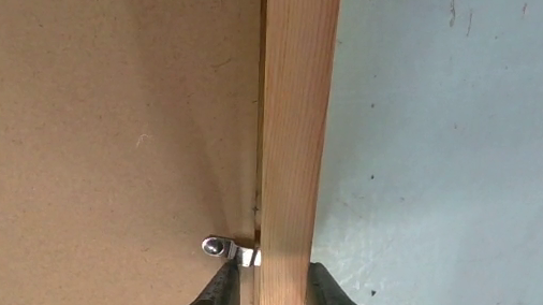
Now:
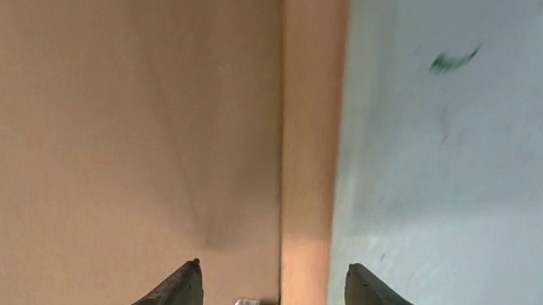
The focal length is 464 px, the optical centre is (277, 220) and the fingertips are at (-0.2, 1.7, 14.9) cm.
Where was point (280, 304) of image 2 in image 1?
[258, 239]
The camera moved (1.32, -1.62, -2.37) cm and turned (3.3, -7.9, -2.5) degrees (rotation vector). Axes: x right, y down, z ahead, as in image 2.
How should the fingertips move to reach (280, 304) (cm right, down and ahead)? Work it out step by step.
In image 1: (258, 239)
Lens distortion: small
With the camera's turn undone = (258, 239) rotated by (-3.3, 7.9, 2.5) degrees = (321, 267)
Parallax in x = 321 - 280 = 41 px
Pixels from centre = 321 - 277 = 44 px
Depth = (focal length · move right - pixels from centre · move ahead) / parallax = (464 · 1.32 - 44 · (-2.37)) / 41 = (612.48 - (-104.28)) / 41 = 716.76 / 41 = 17.5 cm
Right of the camera = (x - centre x) · depth / focal length = (280 - 277) · 17.5 / 464 = 0.1 cm
Down from the camera = (y - centre y) · depth / focal length = (304 - 220) · 17.5 / 464 = 3.2 cm
From the fingertips = (right, down, depth) - fingertips = (0.1, 3.2, 17.5) - (-0.2, 1.7, 14.9) = (0.3, 1.5, 2.6) cm
If I closed now, would that point be between the fingertips? no
